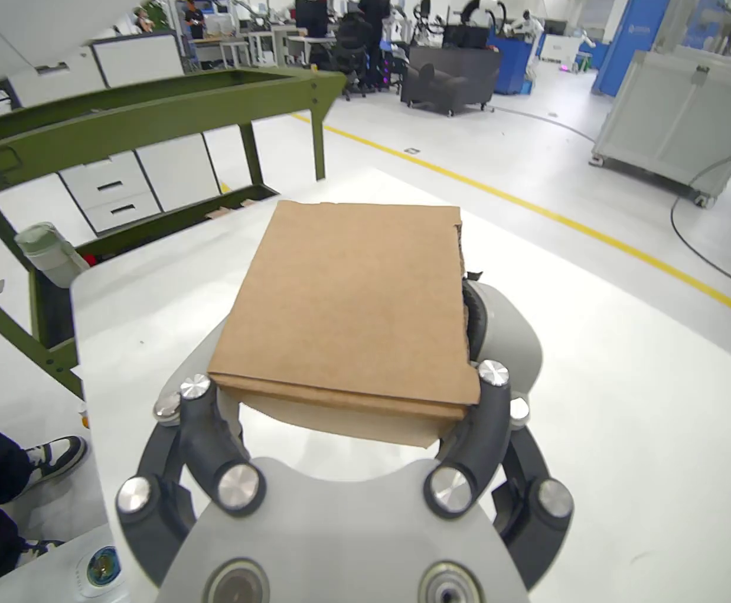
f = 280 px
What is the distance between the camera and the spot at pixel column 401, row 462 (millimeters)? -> 244 mm.
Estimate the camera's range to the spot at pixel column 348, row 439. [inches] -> 10.1 in.
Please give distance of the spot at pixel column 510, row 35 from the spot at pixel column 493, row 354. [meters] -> 5.764 m.
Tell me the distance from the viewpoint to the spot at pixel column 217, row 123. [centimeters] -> 45.6 cm.
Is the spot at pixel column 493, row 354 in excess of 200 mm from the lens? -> No.
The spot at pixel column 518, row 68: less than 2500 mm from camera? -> No.
